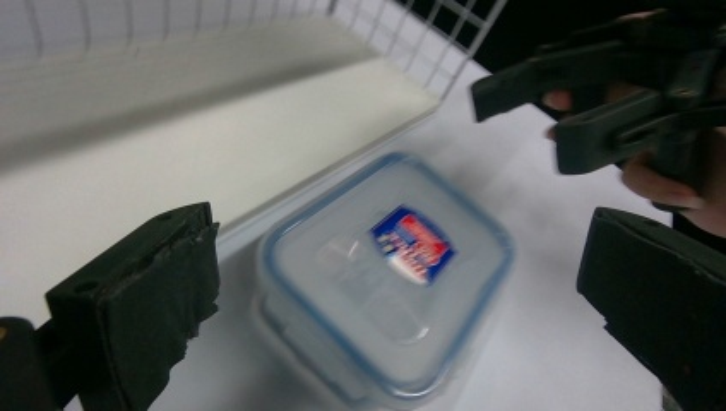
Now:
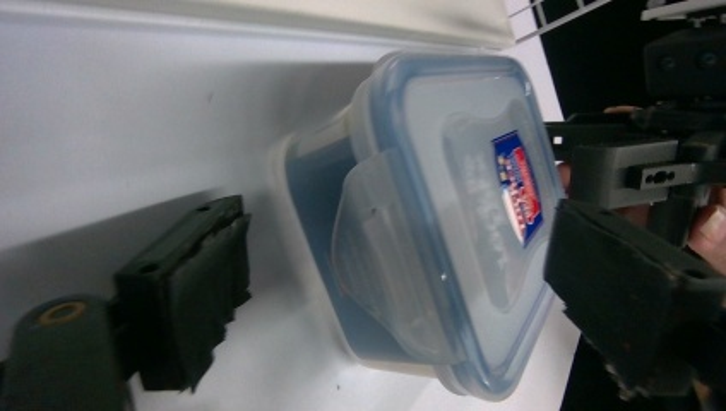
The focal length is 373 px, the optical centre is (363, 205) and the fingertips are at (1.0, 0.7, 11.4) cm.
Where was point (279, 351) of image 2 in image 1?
out of view
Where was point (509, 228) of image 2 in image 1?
[403, 281]
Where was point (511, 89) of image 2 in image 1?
[391, 175]
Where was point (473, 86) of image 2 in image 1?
[342, 206]
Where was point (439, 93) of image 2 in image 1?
[306, 233]
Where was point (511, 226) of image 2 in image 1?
[405, 279]
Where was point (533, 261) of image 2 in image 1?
[448, 290]
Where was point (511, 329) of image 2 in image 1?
[434, 346]
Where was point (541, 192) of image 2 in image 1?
[449, 232]
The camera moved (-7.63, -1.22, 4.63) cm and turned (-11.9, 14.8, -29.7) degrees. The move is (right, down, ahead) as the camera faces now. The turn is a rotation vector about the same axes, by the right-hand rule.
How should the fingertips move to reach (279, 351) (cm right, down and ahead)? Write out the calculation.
Same point in image 1: out of view, so can't triangulate
Depth ≈ 10.5 cm
Right of the camera = (x - centre x) * depth / focal length = (279 - 363) * 10.5 / 373 = -2.4 cm
Down from the camera = (y - centre y) * depth / focal length = (351 - 205) * 10.5 / 373 = 4.1 cm
From the fingertips = (right, down, depth) - fingertips = (-2.4, 4.1, 10.5) - (1.0, 0.7, 11.4) = (-3.4, 3.4, -0.9) cm
Would closing now pinch that exact spot? no
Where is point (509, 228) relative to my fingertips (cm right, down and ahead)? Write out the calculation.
Same point in image 1: (403, 281)
Lens distortion: small
Corrected for the turn = (403, 281) rotated by (11.9, -14.8, 29.7) degrees = (287, 191)
Parallax in x = 287 - 509 = -222 px
Pixels from centre = 287 - 363 = -76 px
Depth = (focal length * move right - pixels from centre * move ahead) / parallax = (373 * (-7.63) - (-76) * 4.63) / (-222) = (-2845.99 - (-351.88)) / (-222) = -2494.11 / (-222) = 11.2 cm
Right of the camera = (x - centre x) * depth / focal length = (509 - 363) * 11.2 / 373 = 4.4 cm
Down from the camera = (y - centre y) * depth / focal length = (228 - 205) * 11.2 / 373 = 0.7 cm
From the fingertips = (right, down, depth) - fingertips = (4.4, 0.7, 11.2) - (1.0, 0.7, 11.4) = (3.4, 0.0, -0.2) cm
Would closing now pinch that exact spot? maybe
